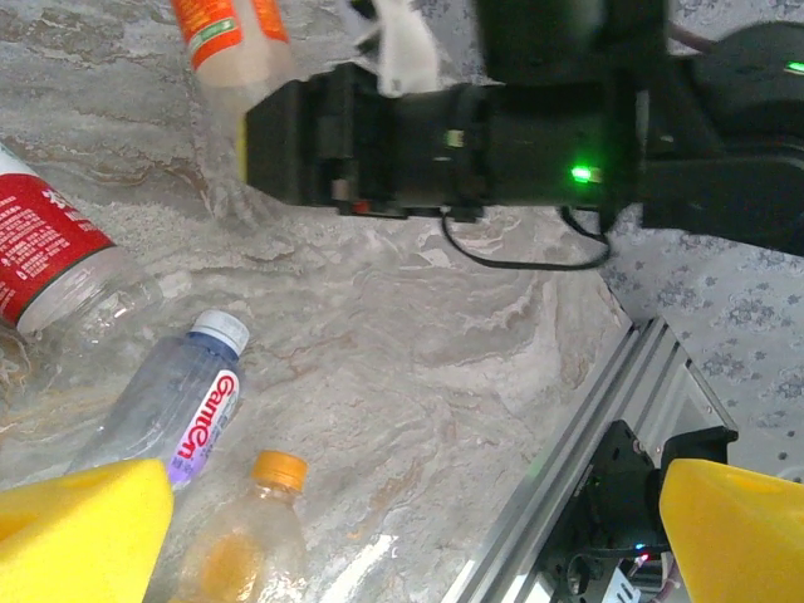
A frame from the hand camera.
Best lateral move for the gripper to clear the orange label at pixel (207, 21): right.
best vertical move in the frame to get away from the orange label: down
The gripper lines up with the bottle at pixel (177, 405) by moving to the left.
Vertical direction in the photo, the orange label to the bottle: down.
